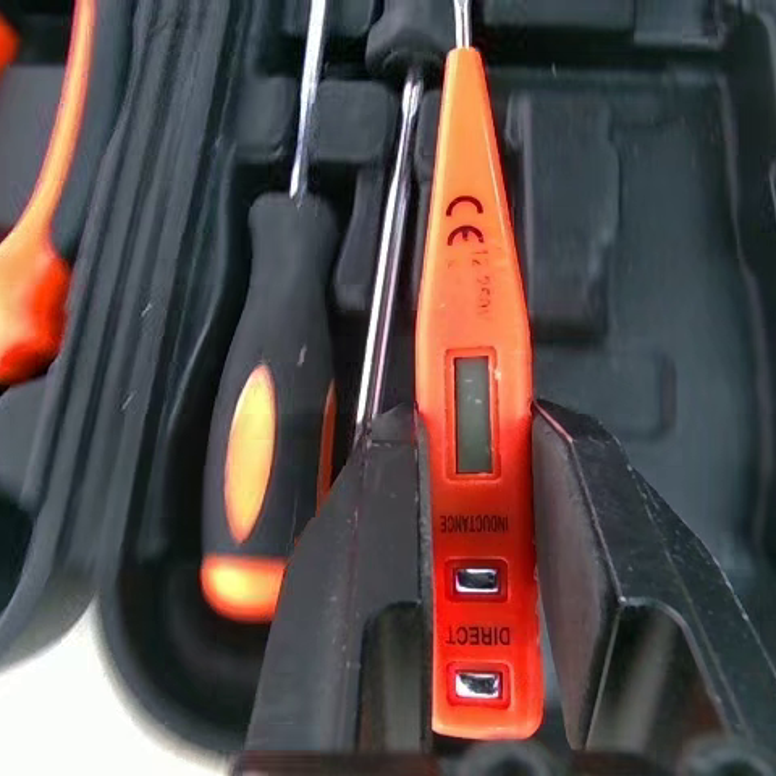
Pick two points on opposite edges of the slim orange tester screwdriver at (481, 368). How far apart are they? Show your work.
Real size: about 1.7 cm
Edges: (416, 371), (531, 367)
Size in pixels = sqrt((531 - 416)^2 + (371 - 367)^2) = 115 px
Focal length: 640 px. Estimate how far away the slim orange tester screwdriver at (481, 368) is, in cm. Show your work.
Depth = focal length * real size / size in pixels = 640 * 1.7 / 115 = 9.5 cm
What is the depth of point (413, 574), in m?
0.060
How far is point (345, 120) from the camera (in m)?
0.136
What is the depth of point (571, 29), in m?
0.145
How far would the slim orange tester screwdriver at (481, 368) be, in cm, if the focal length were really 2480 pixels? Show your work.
Depth = focal length * real size / size in pixels = 2480 * 1.7 / 115 = 36.7 cm
